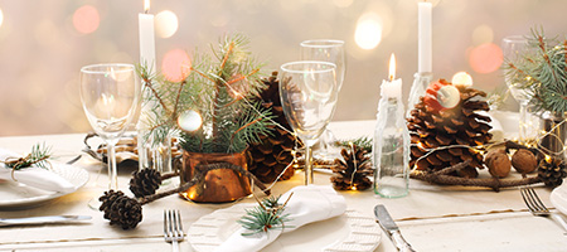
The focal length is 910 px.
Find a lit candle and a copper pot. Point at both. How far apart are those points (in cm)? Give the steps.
Lit candle: at (392, 82), depth ≈ 249.0 cm
Copper pot: at (216, 178), depth ≈ 244.5 cm
Gap across the image ≈ 54.3 cm
Depth gap = 249.0 - 244.5 = 4.5 cm
Total distance = √(gap across the image² + depth gap²) = √(54.3² + 4.5²) = 54.5 cm
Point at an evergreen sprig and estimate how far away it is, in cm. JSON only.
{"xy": [212, 100], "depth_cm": 249.3}
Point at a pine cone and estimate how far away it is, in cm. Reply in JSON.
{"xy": [275, 143], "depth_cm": 260.9}
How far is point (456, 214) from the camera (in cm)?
235.6
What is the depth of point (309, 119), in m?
2.30
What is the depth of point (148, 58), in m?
2.57
